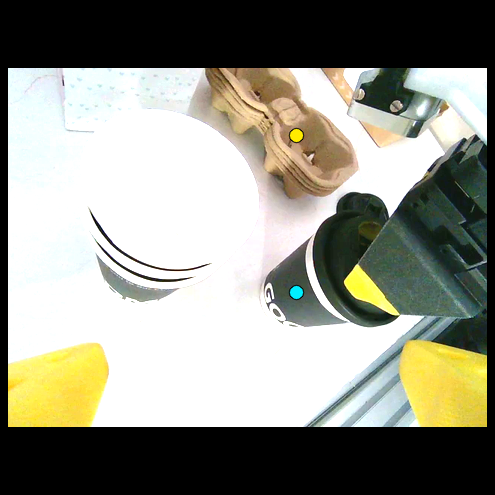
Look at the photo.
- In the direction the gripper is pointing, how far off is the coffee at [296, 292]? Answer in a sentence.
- Only counting the approach direction, the coffee at [296, 292] is forward of the fingertip plane by 13.0 cm.
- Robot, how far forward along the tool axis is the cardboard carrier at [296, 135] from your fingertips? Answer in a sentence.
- Moving straight along its axis, the tool tip reaches the level of the cardboard carrier at [296, 135] after 32.6 cm.
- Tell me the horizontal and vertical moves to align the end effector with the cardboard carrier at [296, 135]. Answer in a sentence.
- Before approaching the cardboard carrier at [296, 135], the arm must first move 5.7 cm to the right and 3.8 cm up.
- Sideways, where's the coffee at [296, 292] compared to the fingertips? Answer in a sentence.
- With respect to the gripper tips, the lateral displacement of the coffee at [296, 292] is 3.7 cm to the right.
